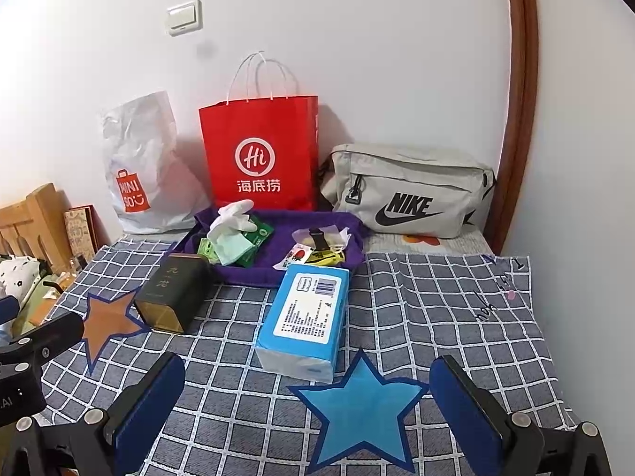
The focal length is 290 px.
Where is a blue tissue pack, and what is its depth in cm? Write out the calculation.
Pixel: (300, 331)
Edge pixels: (267, 314), (341, 327)
Span in pixels = sqrt((341 - 267)^2 + (327 - 314)^2) = 75 px
True span ≈ 9.1 cm
Distance from the camera = focal length * true span / span in pixels = 290 * 9.1 / 75 = 35.2 cm
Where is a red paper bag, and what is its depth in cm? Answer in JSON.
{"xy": [261, 142], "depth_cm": 53.0}
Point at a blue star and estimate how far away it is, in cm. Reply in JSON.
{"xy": [360, 411], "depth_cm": 29.6}
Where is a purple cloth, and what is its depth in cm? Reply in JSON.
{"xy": [261, 276], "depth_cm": 45.4}
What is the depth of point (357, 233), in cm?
53.4
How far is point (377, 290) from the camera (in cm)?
45.6
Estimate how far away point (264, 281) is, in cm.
45.6
